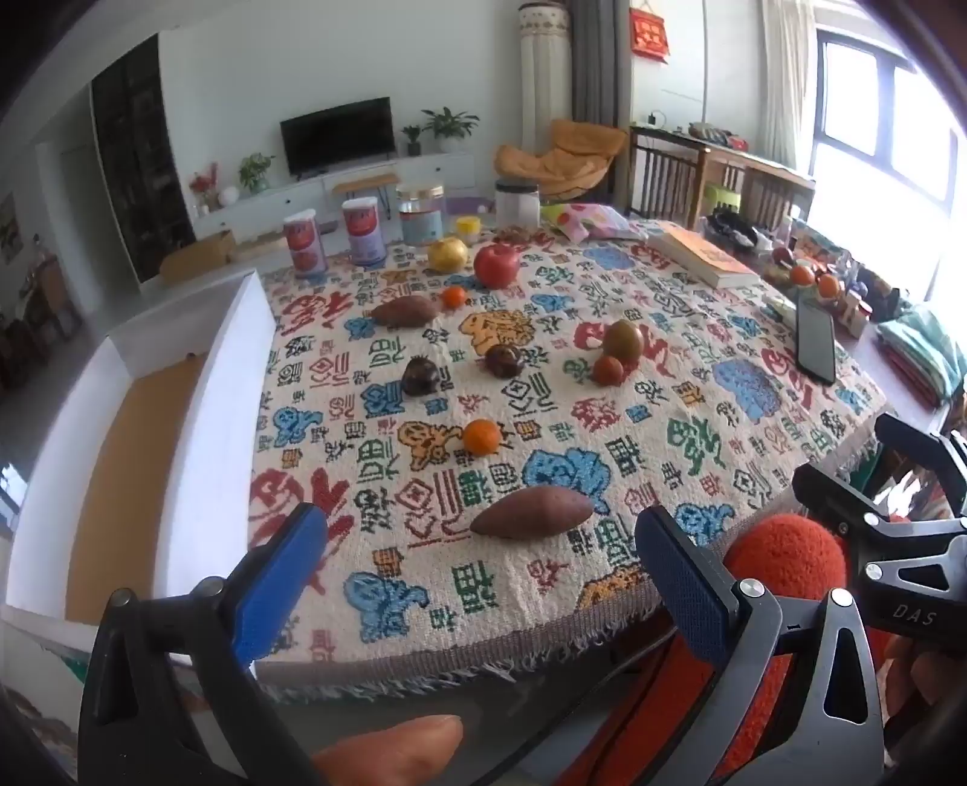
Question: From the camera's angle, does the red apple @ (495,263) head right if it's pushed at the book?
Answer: yes

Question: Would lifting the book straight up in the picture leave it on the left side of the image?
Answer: no

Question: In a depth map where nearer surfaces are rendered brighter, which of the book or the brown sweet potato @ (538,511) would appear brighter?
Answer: the brown sweet potato

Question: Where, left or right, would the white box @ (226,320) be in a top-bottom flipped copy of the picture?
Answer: left

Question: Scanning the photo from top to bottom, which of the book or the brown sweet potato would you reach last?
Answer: the brown sweet potato

